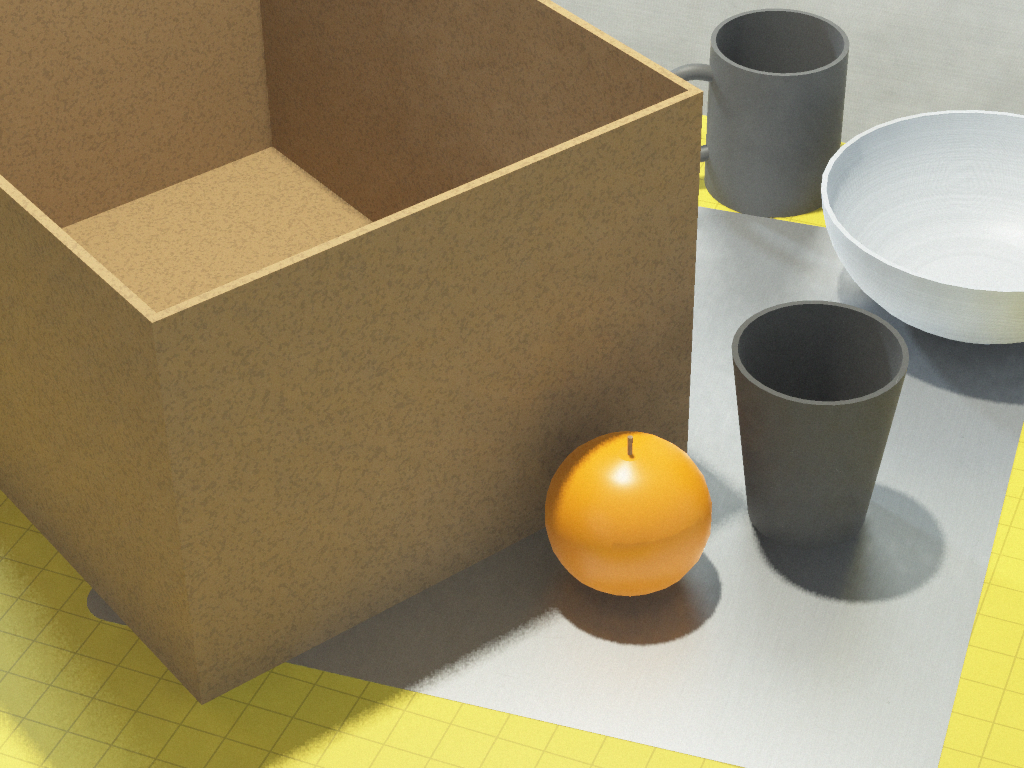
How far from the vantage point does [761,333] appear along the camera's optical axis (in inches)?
45.42

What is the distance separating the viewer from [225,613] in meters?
1.059

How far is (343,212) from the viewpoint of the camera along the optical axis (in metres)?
1.408

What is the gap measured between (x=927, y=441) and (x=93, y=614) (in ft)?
1.459

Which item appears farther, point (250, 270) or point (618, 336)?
point (250, 270)

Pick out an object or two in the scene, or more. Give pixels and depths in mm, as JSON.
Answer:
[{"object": "cup", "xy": [811, 441], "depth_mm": 1108}]

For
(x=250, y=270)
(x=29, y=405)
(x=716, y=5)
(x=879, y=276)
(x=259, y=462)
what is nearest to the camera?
(x=259, y=462)

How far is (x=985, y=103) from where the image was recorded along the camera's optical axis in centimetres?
172.4

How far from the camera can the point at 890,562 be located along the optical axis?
115.4 centimetres

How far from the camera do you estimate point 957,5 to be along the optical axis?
5.535 feet

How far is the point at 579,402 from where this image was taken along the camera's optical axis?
3.760ft

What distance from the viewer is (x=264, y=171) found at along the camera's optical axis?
1447mm

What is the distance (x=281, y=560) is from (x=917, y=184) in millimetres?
504

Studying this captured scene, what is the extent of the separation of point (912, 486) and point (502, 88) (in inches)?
11.80

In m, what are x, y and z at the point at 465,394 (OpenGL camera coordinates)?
(-0.022, -0.005, -1.090)

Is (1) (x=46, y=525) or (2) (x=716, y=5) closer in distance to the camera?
(1) (x=46, y=525)

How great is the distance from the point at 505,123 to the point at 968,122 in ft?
0.997

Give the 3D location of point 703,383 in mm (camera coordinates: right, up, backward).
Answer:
(105, 0, -1273)
